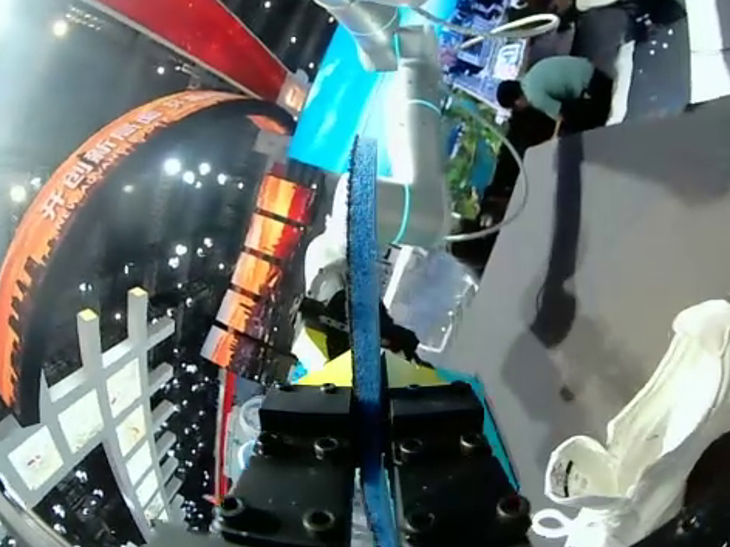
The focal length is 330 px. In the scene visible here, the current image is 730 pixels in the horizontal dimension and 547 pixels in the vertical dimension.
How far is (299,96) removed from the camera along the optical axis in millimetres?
6477

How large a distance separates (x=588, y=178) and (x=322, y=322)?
523 mm

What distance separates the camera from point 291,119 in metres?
6.63

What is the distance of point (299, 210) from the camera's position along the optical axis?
6.83 meters

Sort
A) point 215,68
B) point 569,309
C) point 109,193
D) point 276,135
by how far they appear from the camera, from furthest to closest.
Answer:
point 276,135 → point 215,68 → point 109,193 → point 569,309

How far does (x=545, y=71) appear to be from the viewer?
135.2 cm

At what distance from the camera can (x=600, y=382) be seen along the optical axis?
12.87 inches

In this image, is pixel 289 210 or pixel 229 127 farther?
pixel 289 210

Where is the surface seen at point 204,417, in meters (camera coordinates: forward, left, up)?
(7.186, 4.130, -3.847)

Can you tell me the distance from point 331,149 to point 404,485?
2202 millimetres

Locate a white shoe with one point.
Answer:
[661,422]

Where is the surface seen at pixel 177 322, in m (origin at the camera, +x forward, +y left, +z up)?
(6.399, 4.165, -1.193)

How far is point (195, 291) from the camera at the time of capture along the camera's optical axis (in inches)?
265.35

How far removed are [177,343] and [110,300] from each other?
235.8 centimetres

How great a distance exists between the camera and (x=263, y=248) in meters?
6.99

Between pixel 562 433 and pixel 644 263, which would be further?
pixel 562 433

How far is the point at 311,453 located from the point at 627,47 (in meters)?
2.36

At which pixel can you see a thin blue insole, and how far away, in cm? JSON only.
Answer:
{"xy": [362, 252], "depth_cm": 9.0}

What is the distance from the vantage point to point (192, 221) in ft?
19.24
